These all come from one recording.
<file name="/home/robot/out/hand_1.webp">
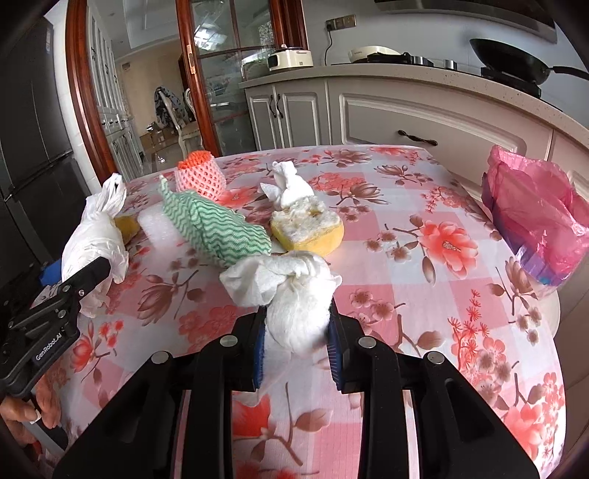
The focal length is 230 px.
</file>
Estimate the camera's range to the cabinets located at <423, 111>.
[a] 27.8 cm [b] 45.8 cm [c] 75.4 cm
b
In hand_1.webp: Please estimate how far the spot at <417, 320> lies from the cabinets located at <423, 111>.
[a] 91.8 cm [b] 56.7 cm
b
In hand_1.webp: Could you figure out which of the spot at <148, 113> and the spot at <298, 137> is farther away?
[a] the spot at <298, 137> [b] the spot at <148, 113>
b
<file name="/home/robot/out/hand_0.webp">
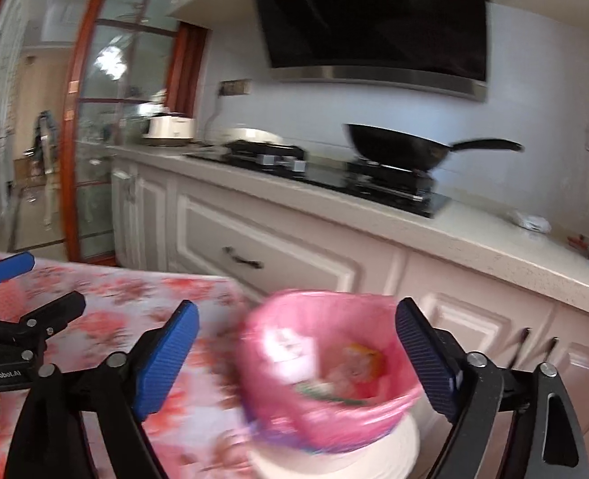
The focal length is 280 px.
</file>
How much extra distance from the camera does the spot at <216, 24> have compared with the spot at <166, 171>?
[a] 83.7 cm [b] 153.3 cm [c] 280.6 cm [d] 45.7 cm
d
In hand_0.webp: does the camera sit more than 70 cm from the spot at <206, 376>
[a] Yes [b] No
b
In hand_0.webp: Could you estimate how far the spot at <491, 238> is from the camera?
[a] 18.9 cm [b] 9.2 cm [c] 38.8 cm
c
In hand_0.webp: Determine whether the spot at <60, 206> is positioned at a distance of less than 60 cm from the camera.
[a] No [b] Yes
a
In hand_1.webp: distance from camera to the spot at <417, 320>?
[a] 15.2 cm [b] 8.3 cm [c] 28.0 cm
a
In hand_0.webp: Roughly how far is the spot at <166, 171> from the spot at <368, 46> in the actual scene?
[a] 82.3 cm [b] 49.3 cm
a
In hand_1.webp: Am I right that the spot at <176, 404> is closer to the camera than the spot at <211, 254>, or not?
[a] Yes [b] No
a
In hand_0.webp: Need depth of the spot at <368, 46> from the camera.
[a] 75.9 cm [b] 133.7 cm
a
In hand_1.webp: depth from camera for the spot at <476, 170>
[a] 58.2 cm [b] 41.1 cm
b
